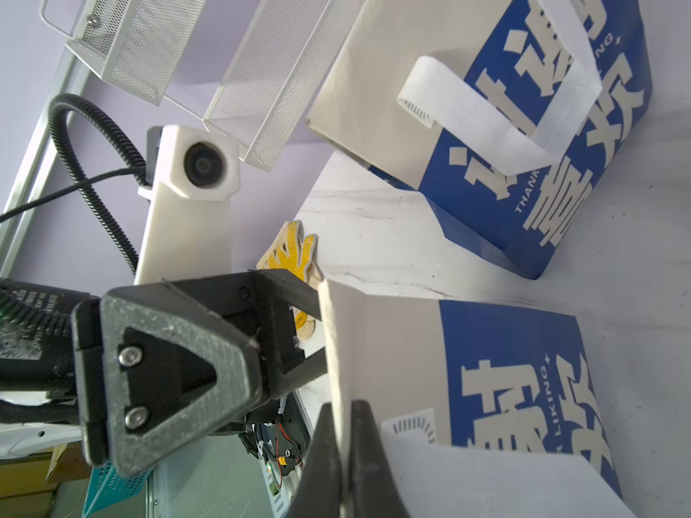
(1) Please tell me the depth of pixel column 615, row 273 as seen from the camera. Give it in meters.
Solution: 0.253 meters
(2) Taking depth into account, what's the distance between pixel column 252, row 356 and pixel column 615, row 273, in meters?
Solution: 0.311 meters
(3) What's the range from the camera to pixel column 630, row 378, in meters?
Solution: 0.231 meters
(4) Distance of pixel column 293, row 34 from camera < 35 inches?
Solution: Yes
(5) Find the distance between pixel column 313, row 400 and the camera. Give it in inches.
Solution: 17.7 inches
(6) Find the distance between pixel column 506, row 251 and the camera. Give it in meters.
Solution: 0.240 meters
